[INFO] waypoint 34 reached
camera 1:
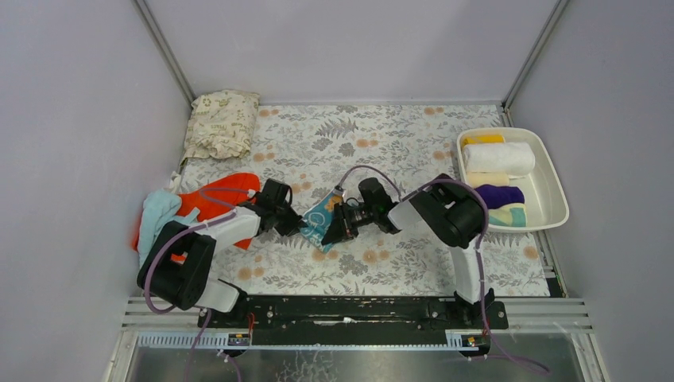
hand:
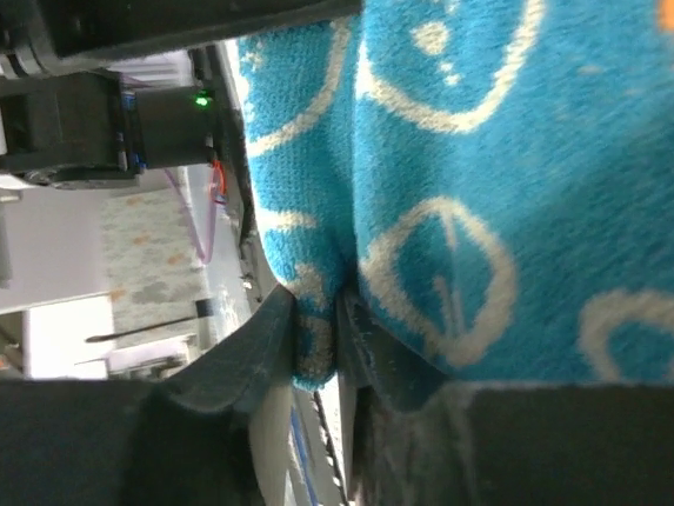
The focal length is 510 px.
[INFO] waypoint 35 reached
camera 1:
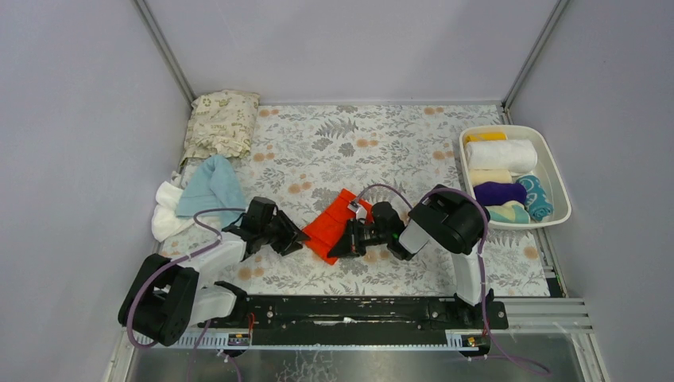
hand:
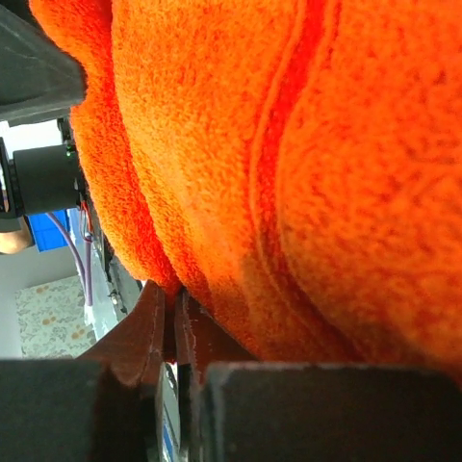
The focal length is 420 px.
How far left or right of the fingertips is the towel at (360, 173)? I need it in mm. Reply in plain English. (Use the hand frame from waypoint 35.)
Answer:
The side-to-side move that centers the gripper on the towel at (360, 173) is 28 mm right.
